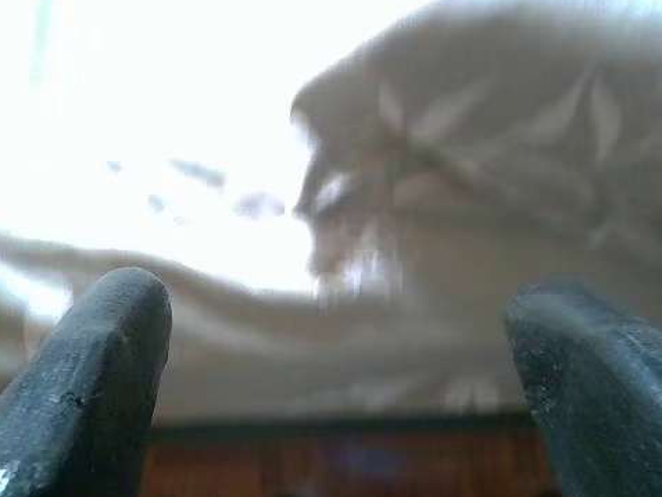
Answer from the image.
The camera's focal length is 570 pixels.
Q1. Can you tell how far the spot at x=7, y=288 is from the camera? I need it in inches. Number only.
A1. 9.7

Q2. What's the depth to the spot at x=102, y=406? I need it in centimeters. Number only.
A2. 6.4

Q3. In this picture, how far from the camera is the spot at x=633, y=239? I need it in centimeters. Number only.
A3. 24.7

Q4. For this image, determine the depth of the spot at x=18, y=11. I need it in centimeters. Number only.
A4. 28.4

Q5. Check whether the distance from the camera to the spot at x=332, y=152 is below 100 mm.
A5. No

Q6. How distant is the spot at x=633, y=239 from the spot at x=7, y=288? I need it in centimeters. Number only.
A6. 28.0

